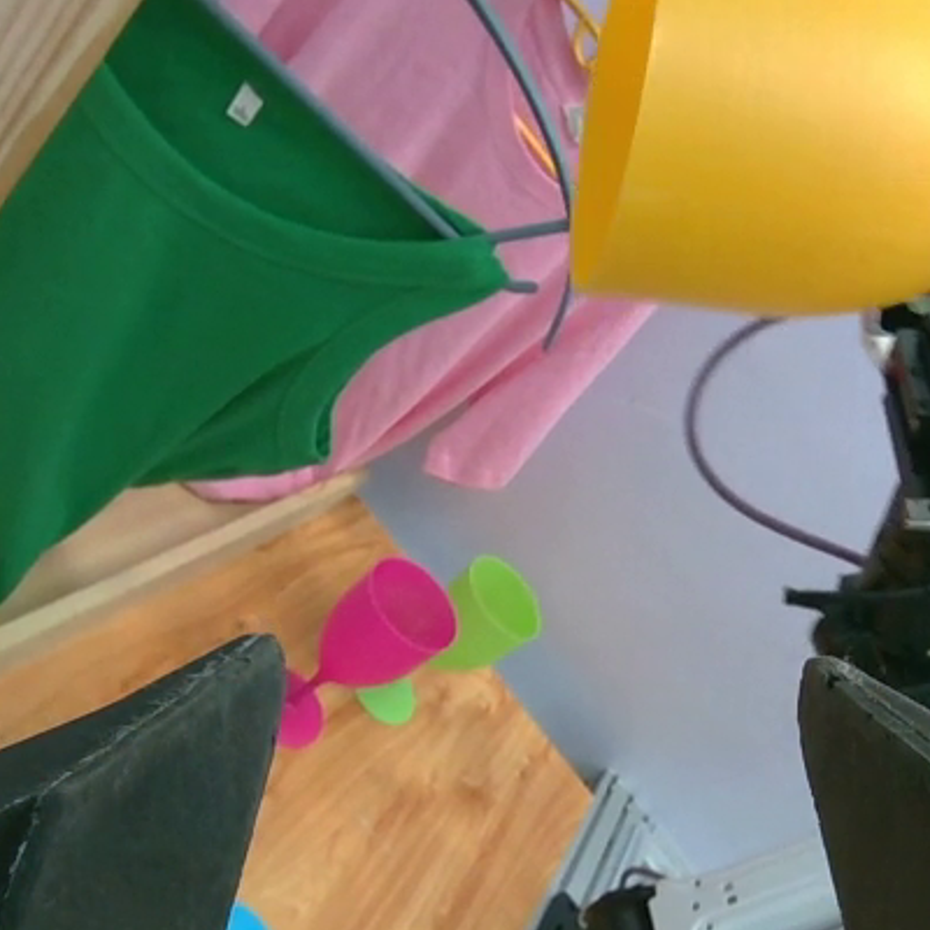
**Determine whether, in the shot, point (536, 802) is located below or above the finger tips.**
Below.

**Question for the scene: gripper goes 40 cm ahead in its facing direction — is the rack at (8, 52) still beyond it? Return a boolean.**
False

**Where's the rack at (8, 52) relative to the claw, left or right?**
Left.

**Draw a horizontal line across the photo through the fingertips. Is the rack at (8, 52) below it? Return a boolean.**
False.

